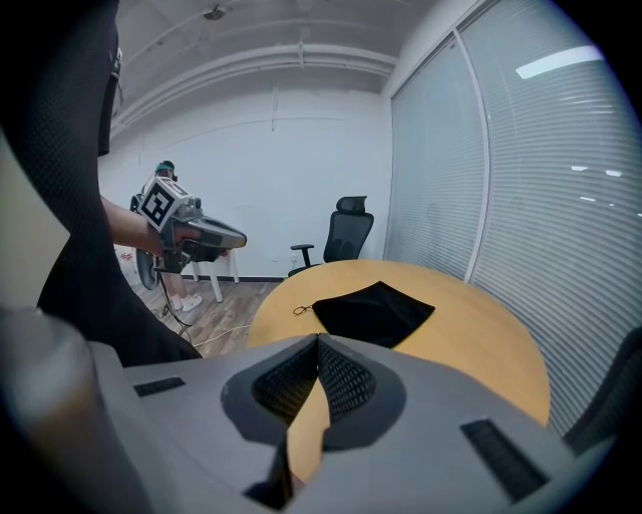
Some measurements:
The photo places the bag near 372,313 at a depth of 42 cm.
As the crow flies, the point at 353,171 to the bag near 372,313 is 160 cm.
Relative to the camera, the point at 220,309 sits at a depth of 141 cm.
The real-world distance between the point at 397,231 and the point at 368,127 is approximately 124 cm.
The point at 328,244 and the point at 223,146 sit about 179 cm from each other.
The distance between the lens and the point at 397,231 is 141 cm.
Straight-line distance, the point at 374,158 to the point at 220,309: 238 cm.
Along the camera's viewing axis, the point at 368,127 is 136 cm out.
